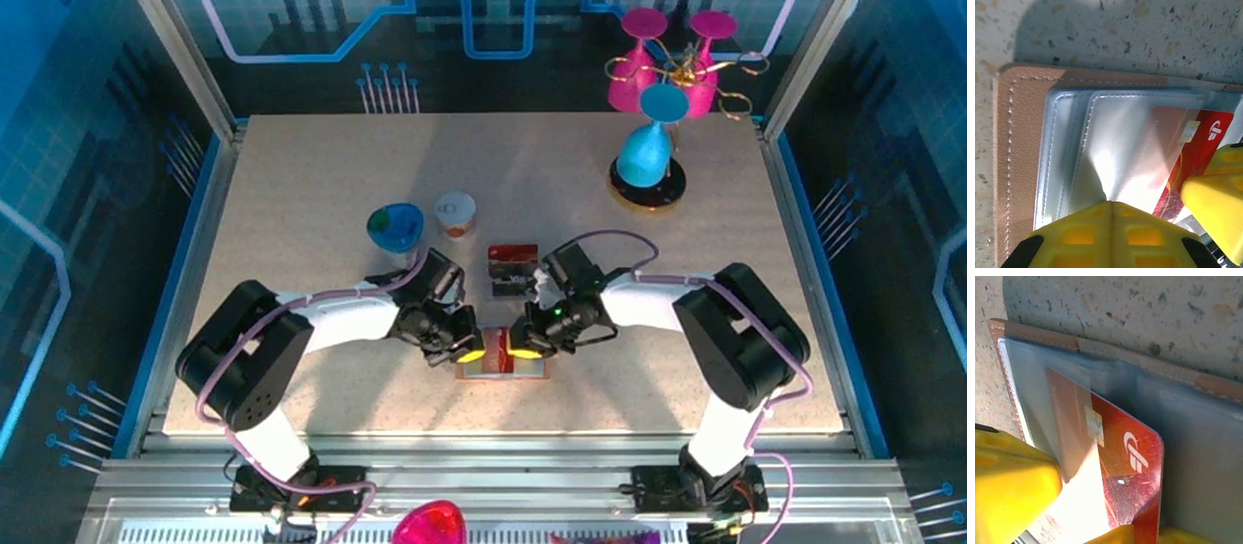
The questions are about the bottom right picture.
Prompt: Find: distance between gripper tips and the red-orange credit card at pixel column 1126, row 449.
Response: 1.2 inches

